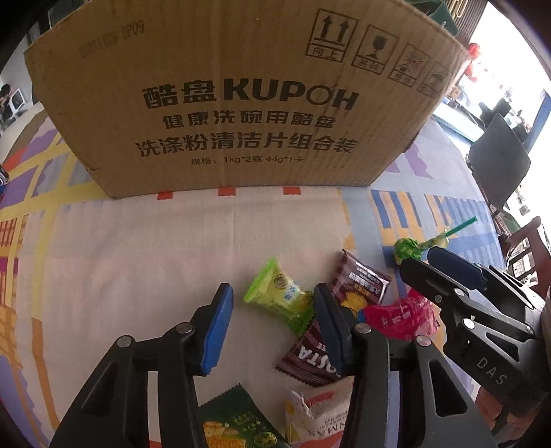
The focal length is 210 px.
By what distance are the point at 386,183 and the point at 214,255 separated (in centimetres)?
17.1

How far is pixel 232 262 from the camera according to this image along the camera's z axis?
0.447 ft

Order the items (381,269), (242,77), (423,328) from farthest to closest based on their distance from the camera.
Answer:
(381,269) → (423,328) → (242,77)

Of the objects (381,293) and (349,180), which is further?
(349,180)

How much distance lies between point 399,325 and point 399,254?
56mm

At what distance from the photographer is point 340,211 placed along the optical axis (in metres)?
0.16

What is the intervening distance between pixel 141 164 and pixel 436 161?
0.34 meters

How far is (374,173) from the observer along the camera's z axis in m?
0.15

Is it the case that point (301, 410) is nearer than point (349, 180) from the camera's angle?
Yes

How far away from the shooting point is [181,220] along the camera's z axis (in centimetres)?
14.2

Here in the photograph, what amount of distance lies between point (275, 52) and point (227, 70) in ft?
0.07

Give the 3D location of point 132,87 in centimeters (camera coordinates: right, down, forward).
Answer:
(-6.2, -6.5, 6.0)

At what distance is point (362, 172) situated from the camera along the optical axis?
0.494 ft

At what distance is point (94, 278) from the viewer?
0.377 ft

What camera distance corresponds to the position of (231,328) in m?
0.12

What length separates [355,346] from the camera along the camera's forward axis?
68mm

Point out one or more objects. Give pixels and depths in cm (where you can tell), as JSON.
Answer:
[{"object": "cardboard box", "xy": [241, 103], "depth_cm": 8.5}, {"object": "white packet", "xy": [320, 417]}, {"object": "dark chair", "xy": [499, 165]}, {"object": "light green packet", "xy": [279, 296], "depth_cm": 12.2}, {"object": "dark green cracker packet", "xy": [234, 424]}, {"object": "brown coffee packet", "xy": [362, 286], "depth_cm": 13.1}]

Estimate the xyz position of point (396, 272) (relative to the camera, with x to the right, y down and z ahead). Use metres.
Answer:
(0.100, 0.031, 0.149)
